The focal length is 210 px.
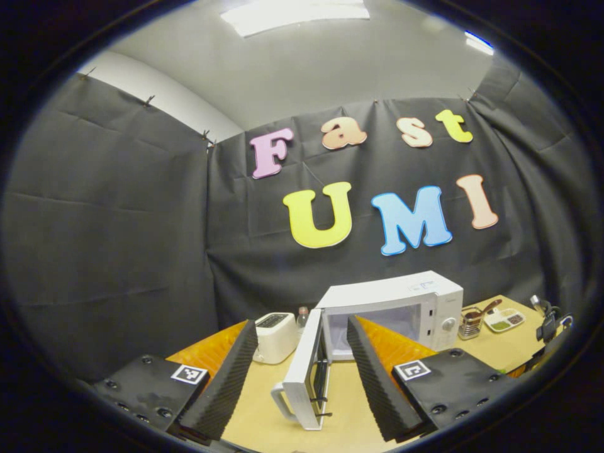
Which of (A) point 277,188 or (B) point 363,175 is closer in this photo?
(B) point 363,175

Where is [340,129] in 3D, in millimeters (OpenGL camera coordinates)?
(226, 652, -1045)

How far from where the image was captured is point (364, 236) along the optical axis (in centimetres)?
89.2

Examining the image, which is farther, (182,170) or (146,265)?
(182,170)

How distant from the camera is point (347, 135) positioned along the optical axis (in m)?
1.024

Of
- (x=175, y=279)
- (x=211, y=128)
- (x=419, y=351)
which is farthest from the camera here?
(x=211, y=128)

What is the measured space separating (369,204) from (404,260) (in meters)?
0.342

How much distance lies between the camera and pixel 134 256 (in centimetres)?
63.9

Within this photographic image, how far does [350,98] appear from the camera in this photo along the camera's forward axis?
207.5 centimetres

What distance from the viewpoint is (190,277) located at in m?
0.888

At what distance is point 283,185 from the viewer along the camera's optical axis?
105.9cm

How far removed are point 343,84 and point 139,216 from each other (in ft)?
8.467

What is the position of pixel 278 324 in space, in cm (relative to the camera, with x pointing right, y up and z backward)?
(-8.4, -40.1, -63.9)

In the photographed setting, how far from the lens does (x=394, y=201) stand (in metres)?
0.880

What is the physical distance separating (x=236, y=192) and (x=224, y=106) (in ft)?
6.800

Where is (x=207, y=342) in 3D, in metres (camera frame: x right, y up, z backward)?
(-0.060, -0.083, -0.096)

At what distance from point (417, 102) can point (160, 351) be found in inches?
85.41

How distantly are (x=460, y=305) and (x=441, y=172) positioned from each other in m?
0.777

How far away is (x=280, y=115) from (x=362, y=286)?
2745 mm

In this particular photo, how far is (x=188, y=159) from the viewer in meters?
1.069

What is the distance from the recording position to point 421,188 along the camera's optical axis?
0.853 m

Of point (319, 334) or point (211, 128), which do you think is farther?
point (211, 128)

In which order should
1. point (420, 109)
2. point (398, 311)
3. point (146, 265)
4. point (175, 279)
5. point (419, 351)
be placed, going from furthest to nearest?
point (420, 109), point (175, 279), point (146, 265), point (398, 311), point (419, 351)
